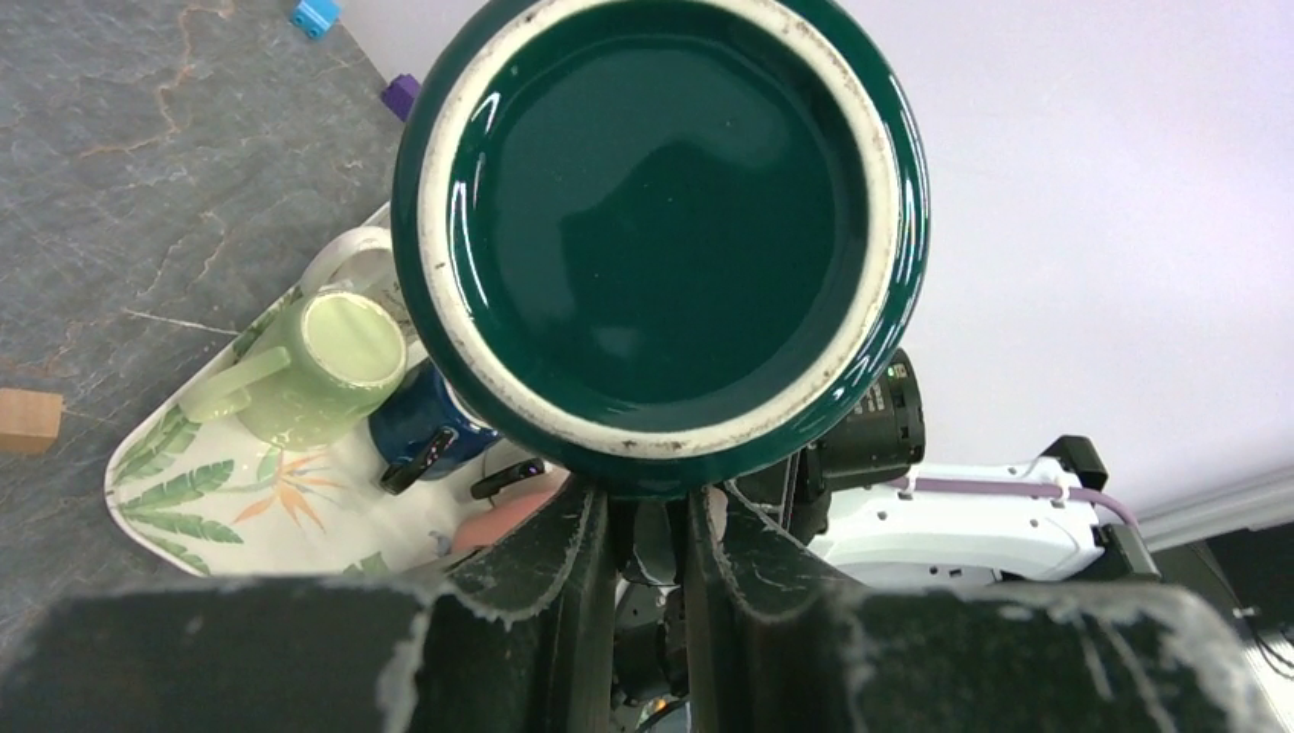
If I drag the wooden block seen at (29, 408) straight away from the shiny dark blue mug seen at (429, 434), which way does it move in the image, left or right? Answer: left
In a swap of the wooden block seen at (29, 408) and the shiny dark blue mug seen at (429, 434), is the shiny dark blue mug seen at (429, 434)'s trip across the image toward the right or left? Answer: left
